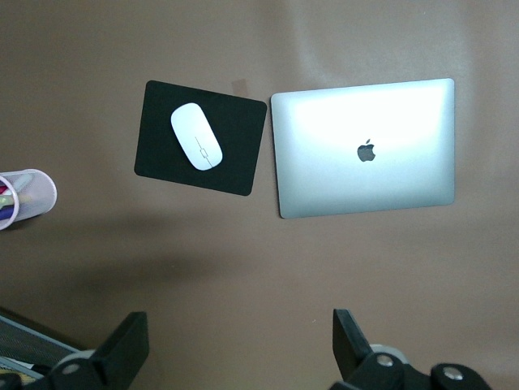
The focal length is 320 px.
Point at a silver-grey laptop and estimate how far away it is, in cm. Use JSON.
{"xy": [370, 148], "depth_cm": 52.8}
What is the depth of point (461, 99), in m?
0.52
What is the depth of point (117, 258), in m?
0.57
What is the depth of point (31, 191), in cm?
51.1
